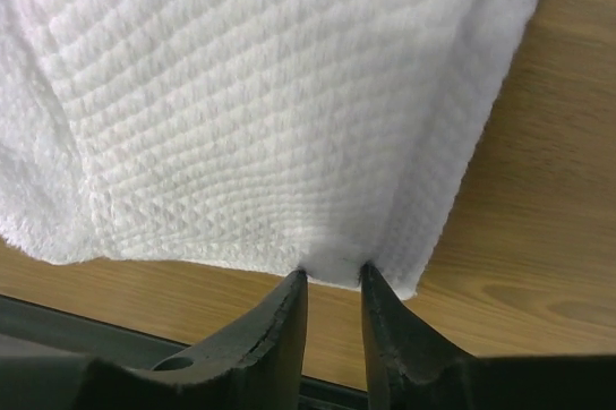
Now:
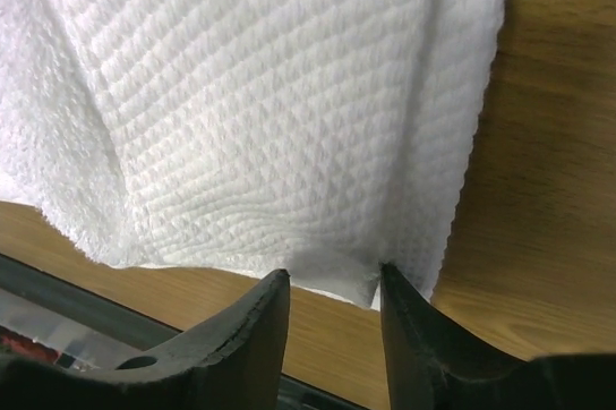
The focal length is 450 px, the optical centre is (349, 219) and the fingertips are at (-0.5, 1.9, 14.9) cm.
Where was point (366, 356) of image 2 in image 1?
[324, 329]
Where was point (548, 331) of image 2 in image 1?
[524, 289]
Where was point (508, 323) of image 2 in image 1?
[485, 284]
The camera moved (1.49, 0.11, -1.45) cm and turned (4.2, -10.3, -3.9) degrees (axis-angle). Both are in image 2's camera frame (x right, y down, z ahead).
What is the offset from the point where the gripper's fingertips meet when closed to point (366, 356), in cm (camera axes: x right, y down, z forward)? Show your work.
Same point in image 1: (324, 329)
Lens distortion: small
Without the rotation = (324, 329) rotated by (-4.2, 10.3, 3.9) degrees = (397, 366)
Shift in x = 397 − 366 = 31 px
Pixels from centre = 397 − 349 = 48 px
Depth = (focal length × move right − pixels from centre × move ahead) / shift = (450 × 1.49 − 48 × (-1.45)) / 31 = (670.5 − (-69.6)) / 31 = 740.1 / 31 = 23.9 cm
Right of the camera = (x − centre x) × depth / focal length = (366 − 349) × 23.9 / 450 = 0.9 cm
Down from the camera = (y − centre y) × depth / focal length = (356 − 219) × 23.9 / 450 = 7.3 cm
From the fingertips = (right, down, depth) − fingertips = (0.9, 7.3, 23.9) − (-0.5, 1.9, 14.9) = (1.4, 5.4, 9.0) cm
Between the fingers? no
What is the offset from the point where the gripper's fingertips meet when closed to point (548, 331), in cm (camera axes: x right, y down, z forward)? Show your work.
Same point in image 1: (524, 289)
Lens distortion: small
Without the rotation = (524, 289) rotated by (-4.2, 10.3, 3.9) degrees = (622, 348)
Shift in x = 622 − 548 = 74 px
Pixels from centre = 622 − 349 = 273 px
Depth = (focal length × move right − pixels from centre × move ahead) / shift = (450 × 1.49 − 273 × (-1.45)) / 74 = (670.5 − (-395.85)) / 74 = 1066.35 / 74 = 14.4 cm
Right of the camera = (x − centre x) × depth / focal length = (548 − 349) × 14.4 / 450 = 6.4 cm
Down from the camera = (y − centre y) × depth / focal length = (331 − 219) × 14.4 / 450 = 3.6 cm
From the fingertips = (right, down, depth) − fingertips = (6.4, 3.6, 14.4) − (-0.5, 1.9, 14.9) = (6.9, 1.7, -0.5) cm
Between the fingers? no
